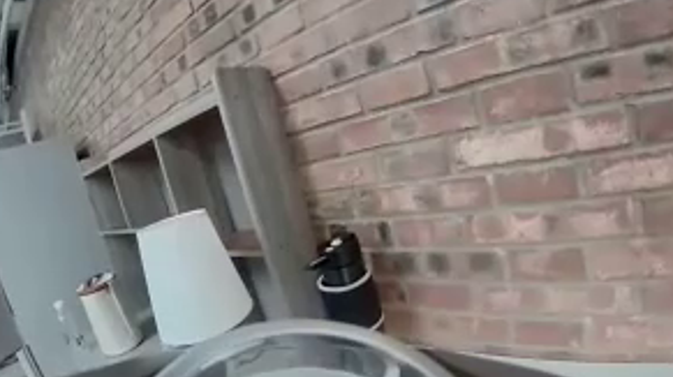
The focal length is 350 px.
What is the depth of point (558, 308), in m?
0.428
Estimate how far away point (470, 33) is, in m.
0.417
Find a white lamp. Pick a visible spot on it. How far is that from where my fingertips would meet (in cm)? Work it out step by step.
Where the fingertips would meet: pixel (282, 349), depth ≈ 10.7 cm
White lamp: pixel (197, 297), depth ≈ 47.9 cm
Forward = object depth − fingertip depth = 47.9 − 10.7 = 37.2 cm
Right of the fingertips ≈ -14.6 cm
Down from the fingertips ≈ 10.8 cm
Distance = √(forward² + right² + down²) = √(37.2² + (-14.6)² + 10.8²) = 41.4 cm
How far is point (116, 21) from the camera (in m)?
1.031
